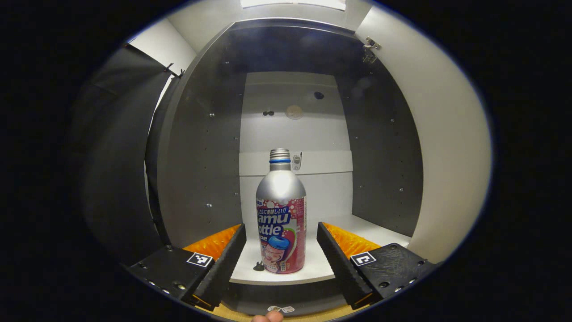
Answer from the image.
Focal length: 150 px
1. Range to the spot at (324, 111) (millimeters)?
around 408 millimeters
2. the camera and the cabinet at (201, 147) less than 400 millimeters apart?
yes
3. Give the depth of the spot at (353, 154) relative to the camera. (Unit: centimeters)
around 37.5 centimeters
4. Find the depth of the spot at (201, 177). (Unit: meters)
around 0.178 meters
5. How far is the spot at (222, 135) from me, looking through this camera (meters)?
around 0.262 meters
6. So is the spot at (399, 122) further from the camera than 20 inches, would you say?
no
